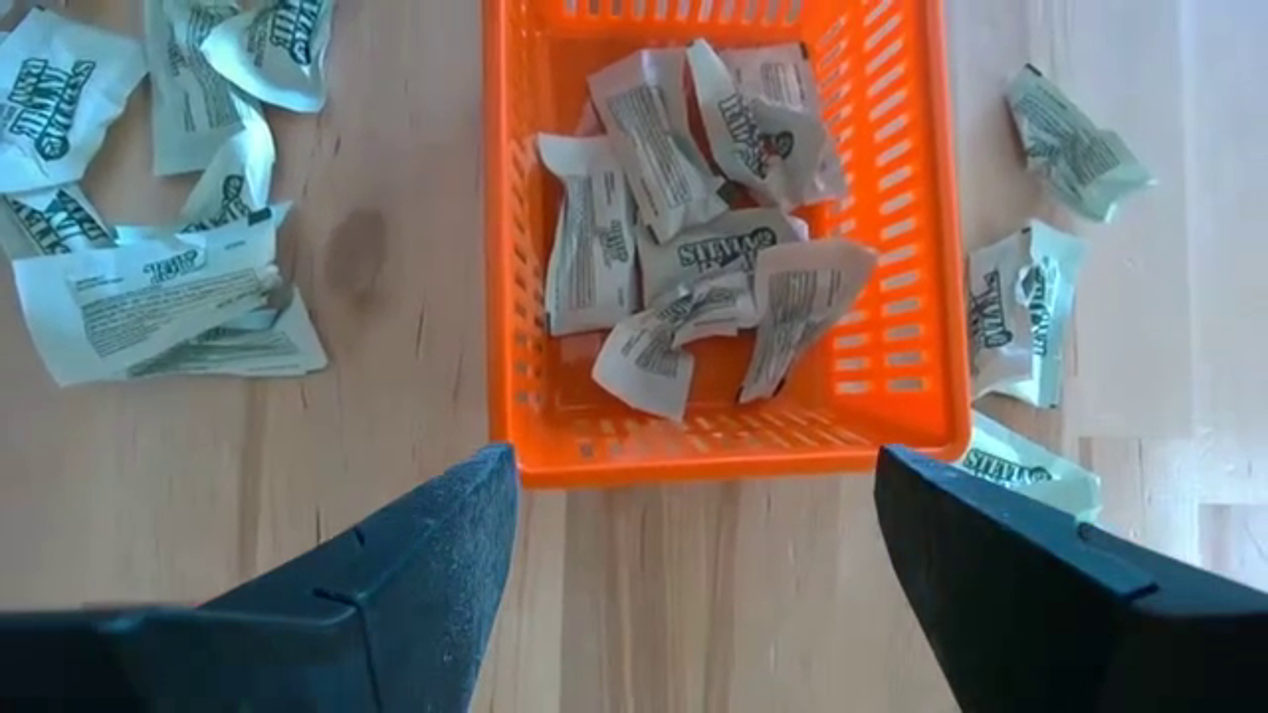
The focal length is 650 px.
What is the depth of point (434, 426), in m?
0.193
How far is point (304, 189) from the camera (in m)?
0.193
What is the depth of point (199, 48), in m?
0.183
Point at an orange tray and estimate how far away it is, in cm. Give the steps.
Pixel: (916, 238)
Edge pixels: (487, 245), (960, 235)
Size in the image = √((960 - 487)² + (245 - 235)²) = 473 px
Actual size ≈ 11.4 cm
Depth = focal length · actual size / size in the image = 650 · 11.4 / 473 = 15.7 cm
